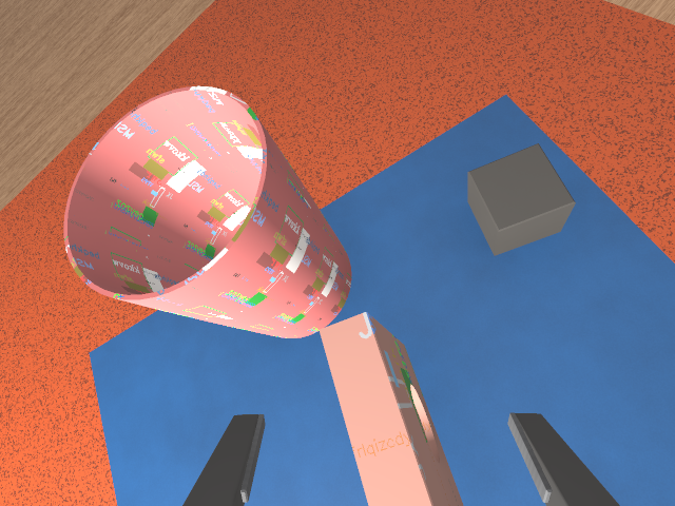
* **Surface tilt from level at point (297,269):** 88°
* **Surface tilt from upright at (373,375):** 90°
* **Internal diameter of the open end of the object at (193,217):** 87 mm
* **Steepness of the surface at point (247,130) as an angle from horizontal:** 88°
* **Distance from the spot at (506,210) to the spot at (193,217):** 172 mm
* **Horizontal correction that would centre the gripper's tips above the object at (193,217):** 117 mm
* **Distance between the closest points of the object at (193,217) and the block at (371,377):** 29 mm
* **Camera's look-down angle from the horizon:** 64°
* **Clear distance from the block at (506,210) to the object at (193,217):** 82 mm
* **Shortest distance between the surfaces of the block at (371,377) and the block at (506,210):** 76 mm
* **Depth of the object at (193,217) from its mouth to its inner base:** 131 mm
